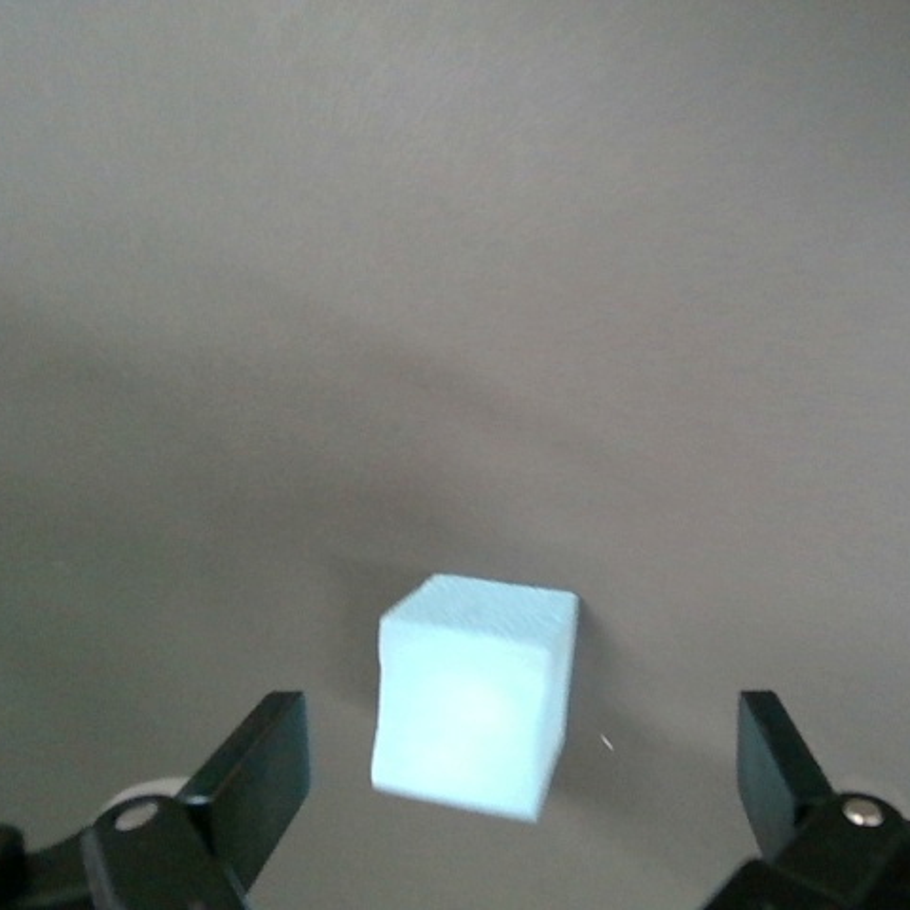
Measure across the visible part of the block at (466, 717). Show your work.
Real size ~ 8.2 cm
Edges: (456, 806), (484, 581)
Apparent size = sqrt((484 - 456)**2 + (806 - 581)**2) = 227 px
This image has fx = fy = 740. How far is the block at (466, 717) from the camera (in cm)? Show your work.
Depth = focal length * real size / apparent size = 740 * 8.2 / 227 = 26.7 cm
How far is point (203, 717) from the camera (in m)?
0.330
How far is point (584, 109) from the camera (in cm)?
27.2
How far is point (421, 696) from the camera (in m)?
0.248
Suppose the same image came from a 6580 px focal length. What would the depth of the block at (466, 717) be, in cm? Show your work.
Depth = focal length * real size / apparent size = 6580 * 8.2 / 227 = 237.7 cm
